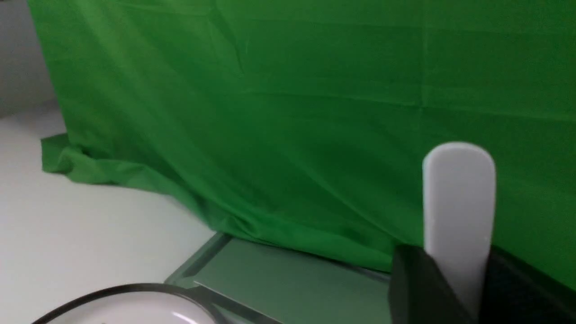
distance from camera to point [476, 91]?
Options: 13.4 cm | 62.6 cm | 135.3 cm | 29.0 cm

29.0 cm

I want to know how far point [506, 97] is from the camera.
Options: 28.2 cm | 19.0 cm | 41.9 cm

28.2 cm

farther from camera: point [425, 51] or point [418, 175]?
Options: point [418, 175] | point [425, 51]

point [418, 175]

